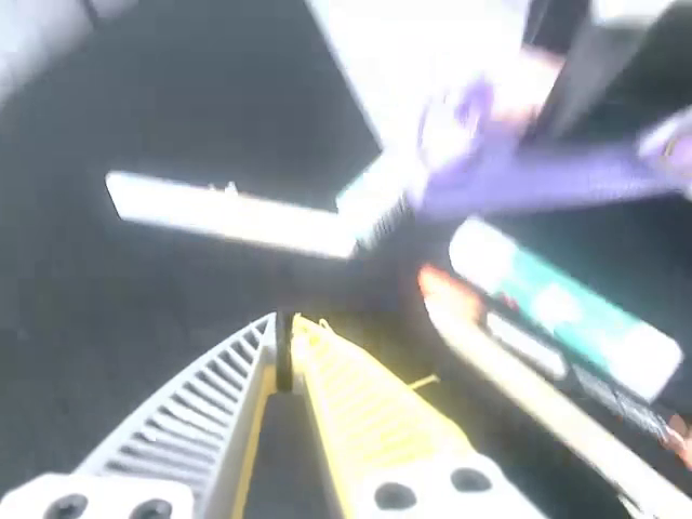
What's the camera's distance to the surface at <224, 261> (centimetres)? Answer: 26.2
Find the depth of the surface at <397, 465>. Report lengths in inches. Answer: 3.2
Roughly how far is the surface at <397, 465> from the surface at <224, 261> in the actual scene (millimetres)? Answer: 197
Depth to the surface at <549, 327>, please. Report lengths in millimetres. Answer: 188
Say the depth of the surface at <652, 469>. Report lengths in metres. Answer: 0.155
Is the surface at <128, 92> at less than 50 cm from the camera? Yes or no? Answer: yes
